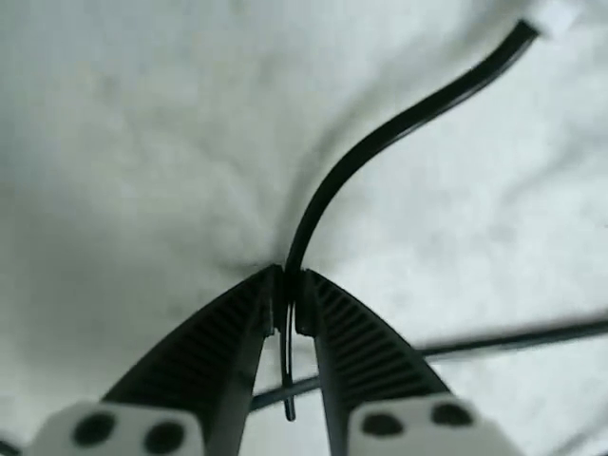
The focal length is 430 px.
**Question:** i need the depth for the spot at (x=31, y=142)
Answer in cm.
**Answer:** Around 11.4 cm

**Question:** How far do you reckon the white plug at (x=551, y=14) is from the spot at (x=474, y=164)? Answer in cm.
**Answer:** Around 3.6 cm

**Question:** What's the distance from my viewpoint to the white plug at (x=551, y=14)? Answer in cm.
**Answer:** Around 9.5 cm

**Question:** the camera and the spot at (x=490, y=166) less than 6 cm apart? Answer yes or no.
**Answer:** No

**Question:** Tell me which of the spot at (x=474, y=164) and the spot at (x=201, y=383) is more distant from the lens.
**Answer:** The spot at (x=474, y=164)

**Question:** Give the 3D distance separating the spot at (x=173, y=317) and the spot at (x=201, y=383). Answer in cm.
**Answer:** Around 5.0 cm

